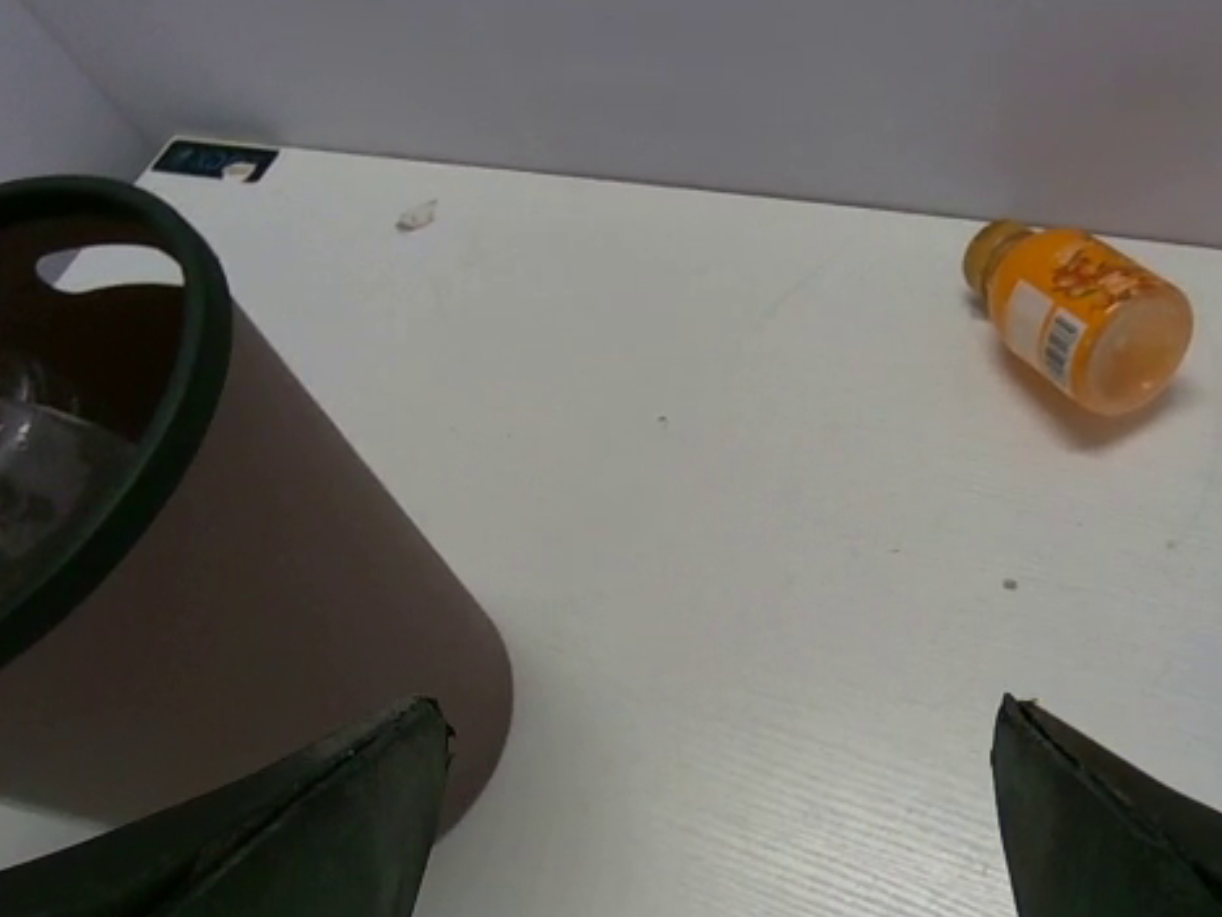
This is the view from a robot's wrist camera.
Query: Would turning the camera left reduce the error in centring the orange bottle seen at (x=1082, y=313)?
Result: no
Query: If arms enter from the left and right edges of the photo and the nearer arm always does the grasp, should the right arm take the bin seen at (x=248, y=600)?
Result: no
